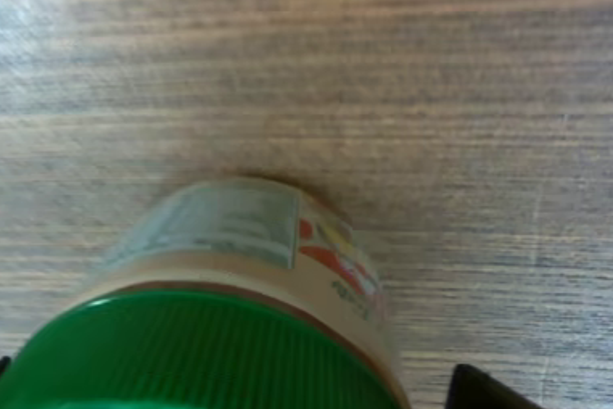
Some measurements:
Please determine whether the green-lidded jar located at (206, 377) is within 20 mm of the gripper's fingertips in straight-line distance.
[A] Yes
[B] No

[B]

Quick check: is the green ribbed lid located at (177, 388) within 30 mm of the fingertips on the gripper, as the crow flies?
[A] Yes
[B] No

[B]

